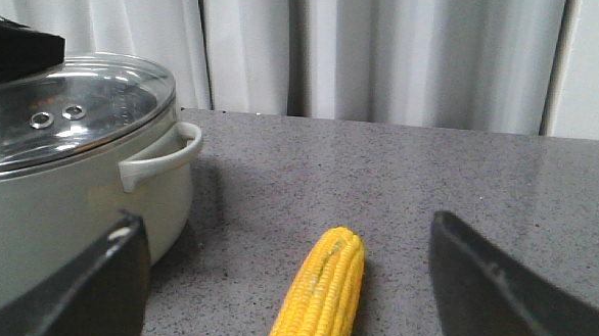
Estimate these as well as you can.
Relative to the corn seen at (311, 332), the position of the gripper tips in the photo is higher.
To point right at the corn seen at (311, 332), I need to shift 0.5 inches to the right and 6.3 inches down.
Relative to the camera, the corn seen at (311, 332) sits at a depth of 11.9 inches.
